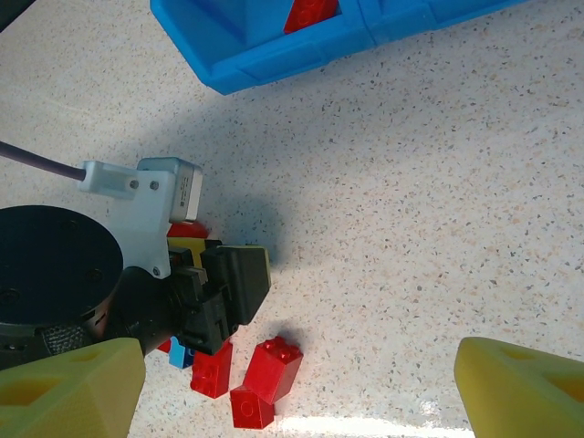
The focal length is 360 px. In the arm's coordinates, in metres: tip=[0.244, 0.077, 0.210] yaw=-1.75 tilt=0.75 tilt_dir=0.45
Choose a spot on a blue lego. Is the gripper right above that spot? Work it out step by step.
Blue lego: at (181, 356)
Spot straight below the gripper: (425, 296)
Offset right in the picture ≈ -0.220 m
Offset up in the picture ≈ -0.061 m
Picture right, in the arm's axes = (cos(yaw), sin(yaw)) = (cos(-1.75), sin(-1.75)) = (-0.178, -0.984)
Picture up, in the arm's axes = (-sin(yaw), cos(yaw)) = (0.984, -0.178)
Move = offset right × picture right + offset up × picture up = -0.220 × (-0.178, -0.984) + (-0.061) × (0.984, -0.178) = (-0.021, 0.227) m
Goal = tip + move = (0.244, 0.077) + (-0.021, 0.227) = (0.223, 0.304) m
Distance to move = √((-0.021)² + 0.227²) = 0.228 m
Lined up (within 0.02 m)? 0.228 ≥ 0.02, so no
